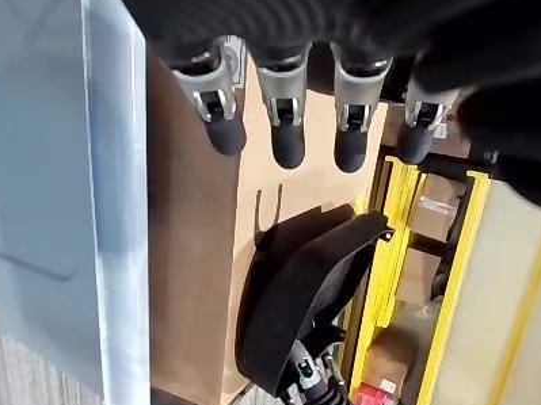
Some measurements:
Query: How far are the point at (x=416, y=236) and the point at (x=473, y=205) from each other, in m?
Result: 0.28 m
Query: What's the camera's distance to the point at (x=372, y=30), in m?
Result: 0.10 m
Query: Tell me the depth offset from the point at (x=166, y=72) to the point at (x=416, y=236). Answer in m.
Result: 1.41 m
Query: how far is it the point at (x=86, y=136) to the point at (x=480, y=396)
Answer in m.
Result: 2.37 m
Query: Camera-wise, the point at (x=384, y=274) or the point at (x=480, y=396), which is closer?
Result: the point at (x=384, y=274)
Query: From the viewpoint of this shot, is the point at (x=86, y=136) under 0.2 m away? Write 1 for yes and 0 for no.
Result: 0
